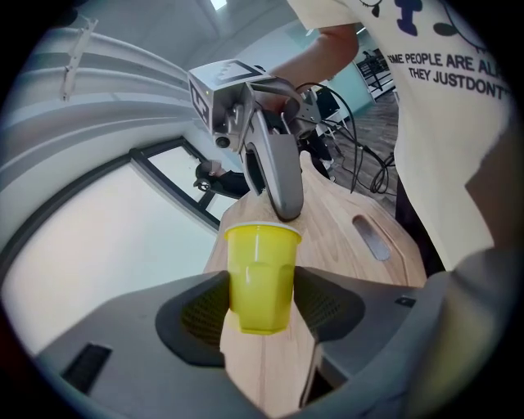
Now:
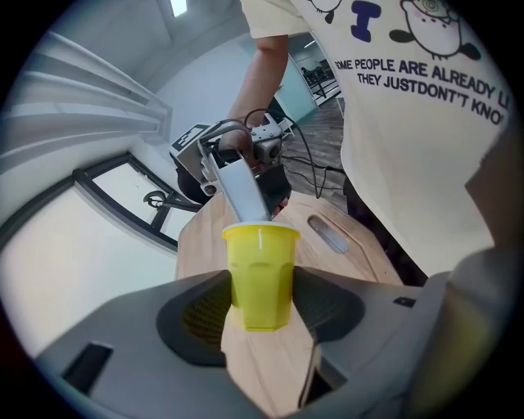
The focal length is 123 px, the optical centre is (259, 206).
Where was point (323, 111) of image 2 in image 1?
[379, 105]
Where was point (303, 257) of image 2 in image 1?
[340, 256]
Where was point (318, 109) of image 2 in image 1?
[373, 102]
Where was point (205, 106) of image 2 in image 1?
hidden
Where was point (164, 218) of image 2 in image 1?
[209, 199]
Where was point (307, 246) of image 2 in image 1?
[347, 246]
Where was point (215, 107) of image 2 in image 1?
hidden
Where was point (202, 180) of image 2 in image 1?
moved
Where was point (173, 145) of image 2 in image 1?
moved
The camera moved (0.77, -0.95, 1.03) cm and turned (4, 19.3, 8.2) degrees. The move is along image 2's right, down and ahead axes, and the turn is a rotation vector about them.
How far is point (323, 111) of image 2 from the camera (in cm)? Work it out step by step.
Match in image 1: (379, 105)
Lens distortion: too large to triangulate
Depth by eye ≈ 240.7 cm
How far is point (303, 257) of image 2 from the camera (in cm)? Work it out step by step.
Match in image 1: (340, 256)
Lens distortion: too large to triangulate
Depth by eye ≈ 24.8 cm
